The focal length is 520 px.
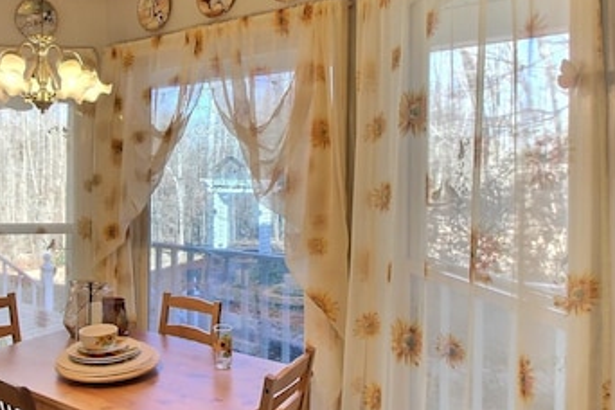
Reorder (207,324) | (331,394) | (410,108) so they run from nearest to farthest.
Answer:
(410,108)
(331,394)
(207,324)

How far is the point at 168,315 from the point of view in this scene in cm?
234

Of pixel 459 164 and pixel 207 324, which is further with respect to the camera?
pixel 207 324

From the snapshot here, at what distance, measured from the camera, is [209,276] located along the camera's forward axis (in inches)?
96.8

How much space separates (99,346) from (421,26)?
58.3 inches

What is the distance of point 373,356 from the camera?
178 cm

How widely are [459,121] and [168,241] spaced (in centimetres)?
162

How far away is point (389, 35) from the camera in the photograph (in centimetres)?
168

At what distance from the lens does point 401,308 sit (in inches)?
64.5

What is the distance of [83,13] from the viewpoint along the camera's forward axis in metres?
2.57

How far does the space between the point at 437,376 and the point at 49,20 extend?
240cm

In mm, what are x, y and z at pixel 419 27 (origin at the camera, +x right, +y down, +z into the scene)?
(308, -513, 1582)

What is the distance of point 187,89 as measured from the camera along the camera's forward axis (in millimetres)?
2331

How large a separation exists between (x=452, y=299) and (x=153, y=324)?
1670mm

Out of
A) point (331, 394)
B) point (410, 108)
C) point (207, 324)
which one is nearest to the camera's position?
point (410, 108)

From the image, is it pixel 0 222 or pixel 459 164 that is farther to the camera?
pixel 0 222

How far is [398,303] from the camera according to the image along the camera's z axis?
165 centimetres

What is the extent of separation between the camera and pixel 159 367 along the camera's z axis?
182cm

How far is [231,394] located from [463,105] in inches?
42.7

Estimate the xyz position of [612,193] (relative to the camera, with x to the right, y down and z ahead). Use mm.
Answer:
(498, -21, 995)

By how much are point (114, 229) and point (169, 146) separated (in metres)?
0.54

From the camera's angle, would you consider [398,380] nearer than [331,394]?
Yes

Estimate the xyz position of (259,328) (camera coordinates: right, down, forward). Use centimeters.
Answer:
(-23, 55, 232)
